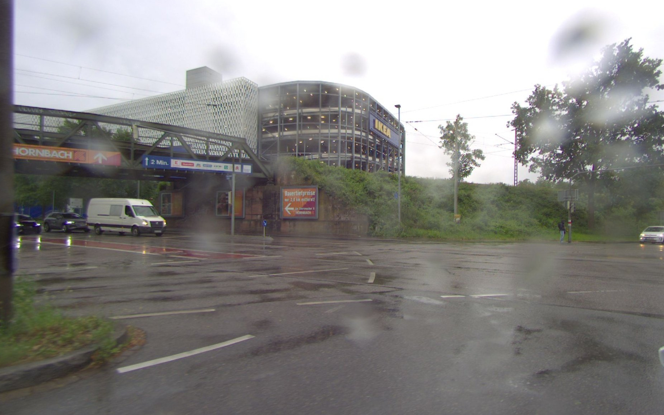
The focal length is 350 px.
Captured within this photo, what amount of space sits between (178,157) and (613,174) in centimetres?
4164

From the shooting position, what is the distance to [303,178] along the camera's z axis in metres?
31.5

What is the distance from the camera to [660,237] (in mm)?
28823

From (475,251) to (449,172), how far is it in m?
23.9

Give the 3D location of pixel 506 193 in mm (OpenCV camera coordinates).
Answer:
(22157, -1744, 44492)

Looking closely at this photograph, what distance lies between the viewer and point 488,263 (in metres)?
11.3

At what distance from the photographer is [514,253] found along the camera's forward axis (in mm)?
14411

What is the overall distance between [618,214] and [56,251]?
6511cm

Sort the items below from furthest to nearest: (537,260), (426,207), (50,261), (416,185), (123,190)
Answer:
(123,190) > (416,185) > (426,207) > (537,260) > (50,261)

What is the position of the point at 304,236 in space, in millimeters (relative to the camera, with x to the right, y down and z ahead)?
(-2466, 2494, 31374)

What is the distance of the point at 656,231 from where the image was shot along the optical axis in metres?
28.9

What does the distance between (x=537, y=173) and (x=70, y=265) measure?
53086 mm

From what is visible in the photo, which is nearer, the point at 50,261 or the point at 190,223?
the point at 50,261

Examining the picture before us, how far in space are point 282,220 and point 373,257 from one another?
20.7 metres

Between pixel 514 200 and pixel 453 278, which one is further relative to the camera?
pixel 514 200

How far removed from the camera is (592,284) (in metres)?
7.90

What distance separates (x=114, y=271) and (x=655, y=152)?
55401 mm

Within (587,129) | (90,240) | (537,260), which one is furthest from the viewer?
(587,129)

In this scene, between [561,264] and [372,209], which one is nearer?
[561,264]

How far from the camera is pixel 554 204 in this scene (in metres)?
47.1

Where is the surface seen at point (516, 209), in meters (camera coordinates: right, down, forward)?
(21.55, 0.23, 40.92)

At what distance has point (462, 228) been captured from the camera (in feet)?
92.9

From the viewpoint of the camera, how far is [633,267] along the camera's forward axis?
10726 mm
